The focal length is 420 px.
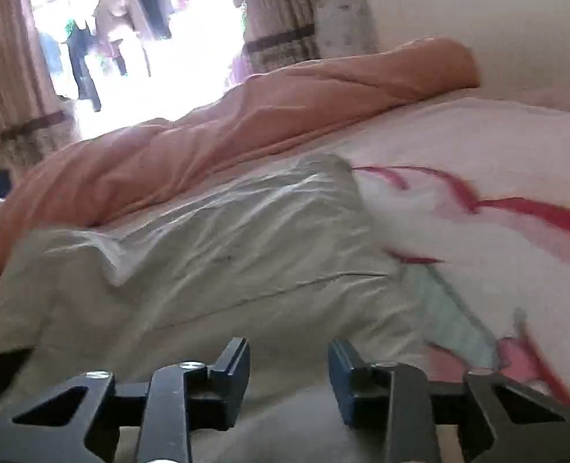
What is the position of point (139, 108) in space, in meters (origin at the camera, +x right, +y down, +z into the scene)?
(-1.149, -0.982, 3.154)

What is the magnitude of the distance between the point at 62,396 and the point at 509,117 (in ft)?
1.950

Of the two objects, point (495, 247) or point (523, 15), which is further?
point (523, 15)

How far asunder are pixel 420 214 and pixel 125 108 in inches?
128.71

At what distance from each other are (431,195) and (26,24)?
2.808 meters

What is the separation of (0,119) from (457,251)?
9.241 feet

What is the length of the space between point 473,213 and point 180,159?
686 millimetres

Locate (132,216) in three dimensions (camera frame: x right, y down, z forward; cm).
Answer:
(-29.3, -3.1, 78.5)

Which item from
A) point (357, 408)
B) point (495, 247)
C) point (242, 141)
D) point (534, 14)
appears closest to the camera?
point (357, 408)

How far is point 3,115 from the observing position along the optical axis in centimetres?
220.4

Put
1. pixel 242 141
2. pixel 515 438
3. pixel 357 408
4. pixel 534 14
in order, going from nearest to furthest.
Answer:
pixel 515 438 < pixel 357 408 < pixel 242 141 < pixel 534 14

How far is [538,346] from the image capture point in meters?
0.165

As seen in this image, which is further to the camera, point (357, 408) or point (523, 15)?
point (523, 15)

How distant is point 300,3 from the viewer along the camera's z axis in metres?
2.765

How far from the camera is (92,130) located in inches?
108.73

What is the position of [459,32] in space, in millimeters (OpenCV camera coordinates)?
(828, -958, 1757)

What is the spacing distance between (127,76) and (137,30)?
37.5 cm

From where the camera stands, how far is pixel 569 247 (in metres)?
0.218

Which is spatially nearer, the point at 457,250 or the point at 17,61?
the point at 457,250

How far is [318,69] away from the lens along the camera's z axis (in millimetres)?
942

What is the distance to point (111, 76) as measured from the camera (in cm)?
304.1

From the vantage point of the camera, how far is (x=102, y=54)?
2.948 m

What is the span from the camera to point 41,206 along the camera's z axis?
0.774 metres
